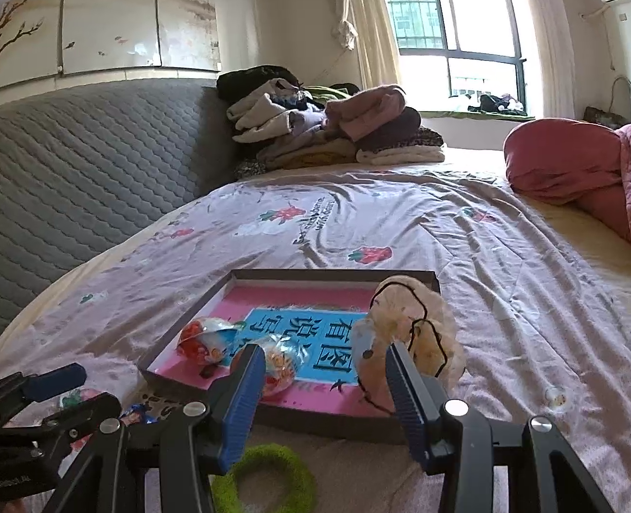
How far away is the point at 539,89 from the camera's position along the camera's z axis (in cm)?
187.5

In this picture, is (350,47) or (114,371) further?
(350,47)

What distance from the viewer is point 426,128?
1202 millimetres

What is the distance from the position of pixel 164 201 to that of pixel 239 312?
81.9 centimetres

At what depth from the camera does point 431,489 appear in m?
0.147

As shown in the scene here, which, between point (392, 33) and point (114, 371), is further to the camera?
point (392, 33)

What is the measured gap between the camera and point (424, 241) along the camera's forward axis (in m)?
0.500

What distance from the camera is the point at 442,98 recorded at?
2.734 m

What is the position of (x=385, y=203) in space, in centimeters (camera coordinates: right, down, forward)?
(16.3, -12.4, 68.2)

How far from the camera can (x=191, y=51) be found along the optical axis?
1351mm

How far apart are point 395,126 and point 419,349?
1149mm

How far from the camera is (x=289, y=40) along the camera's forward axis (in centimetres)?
235.2

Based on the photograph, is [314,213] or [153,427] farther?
[314,213]

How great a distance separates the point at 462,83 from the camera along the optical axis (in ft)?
8.794

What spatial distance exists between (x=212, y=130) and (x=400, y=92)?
0.873 metres

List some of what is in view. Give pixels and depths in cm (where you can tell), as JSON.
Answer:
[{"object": "tray", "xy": [320, 425], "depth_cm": 20.4}, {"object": "pink quilt", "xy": [622, 191]}, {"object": "pouch", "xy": [408, 327], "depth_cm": 21.6}, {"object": "green ring", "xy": [265, 487]}]

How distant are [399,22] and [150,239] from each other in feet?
11.533

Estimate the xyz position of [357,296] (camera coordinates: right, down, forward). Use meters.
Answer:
(0.055, 0.052, 0.384)
